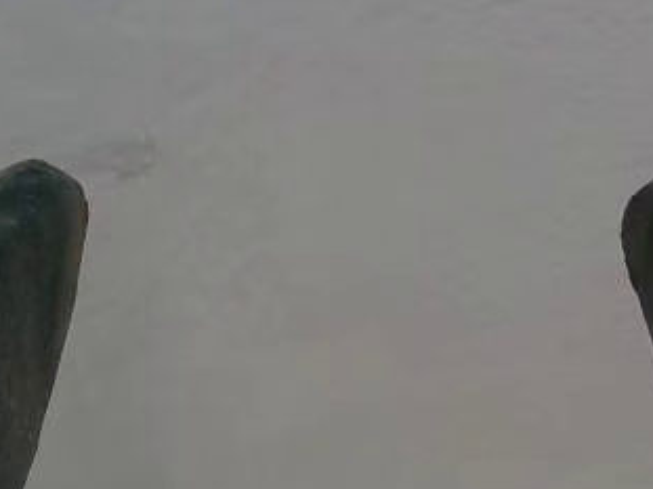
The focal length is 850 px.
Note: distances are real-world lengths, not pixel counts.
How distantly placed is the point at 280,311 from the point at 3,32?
14.3 centimetres

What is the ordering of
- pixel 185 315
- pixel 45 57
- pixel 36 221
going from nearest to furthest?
1. pixel 36 221
2. pixel 45 57
3. pixel 185 315

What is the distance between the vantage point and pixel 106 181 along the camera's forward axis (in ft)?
0.941

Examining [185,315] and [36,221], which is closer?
[36,221]

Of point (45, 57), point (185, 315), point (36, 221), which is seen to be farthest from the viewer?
point (185, 315)

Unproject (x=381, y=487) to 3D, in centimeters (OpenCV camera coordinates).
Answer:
(2.4, 10.9, 39.8)

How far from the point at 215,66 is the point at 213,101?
13 mm

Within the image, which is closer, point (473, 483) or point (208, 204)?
point (208, 204)

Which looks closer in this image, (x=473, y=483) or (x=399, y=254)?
(x=399, y=254)

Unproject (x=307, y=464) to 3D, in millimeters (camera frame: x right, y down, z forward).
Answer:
(-9, 96, 387)

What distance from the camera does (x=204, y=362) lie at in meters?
0.344

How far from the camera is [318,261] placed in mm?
309

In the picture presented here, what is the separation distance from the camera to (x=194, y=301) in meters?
0.323

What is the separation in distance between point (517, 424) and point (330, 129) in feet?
0.542

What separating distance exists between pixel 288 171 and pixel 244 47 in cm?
4.8

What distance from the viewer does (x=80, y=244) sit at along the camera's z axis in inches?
4.28

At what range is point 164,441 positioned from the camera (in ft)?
1.234

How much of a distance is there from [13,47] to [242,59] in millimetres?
71

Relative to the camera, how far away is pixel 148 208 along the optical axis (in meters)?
0.294

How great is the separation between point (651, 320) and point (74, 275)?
0.068 m

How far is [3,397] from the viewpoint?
0.075m

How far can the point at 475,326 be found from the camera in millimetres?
330

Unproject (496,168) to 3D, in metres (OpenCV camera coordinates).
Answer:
(0.056, -0.025, 0.284)
